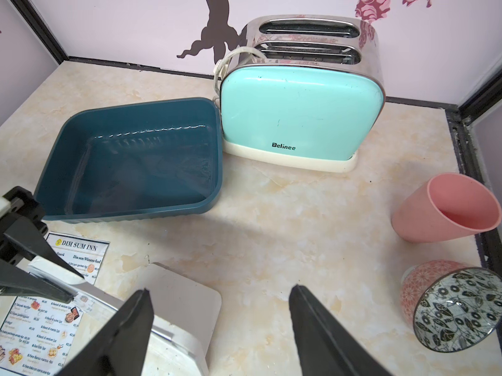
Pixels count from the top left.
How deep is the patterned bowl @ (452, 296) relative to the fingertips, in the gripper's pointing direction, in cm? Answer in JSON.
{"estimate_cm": 14.1}
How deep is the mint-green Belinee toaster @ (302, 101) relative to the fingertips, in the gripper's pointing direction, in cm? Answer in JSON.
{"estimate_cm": 27.3}
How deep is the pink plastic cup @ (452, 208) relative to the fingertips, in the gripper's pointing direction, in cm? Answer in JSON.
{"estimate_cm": 20.7}
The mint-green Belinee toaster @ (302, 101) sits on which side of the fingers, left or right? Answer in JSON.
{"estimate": "right"}
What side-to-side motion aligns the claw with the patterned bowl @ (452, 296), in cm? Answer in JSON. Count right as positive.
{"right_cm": 33.0}
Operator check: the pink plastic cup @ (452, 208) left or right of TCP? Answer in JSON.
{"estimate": "right"}
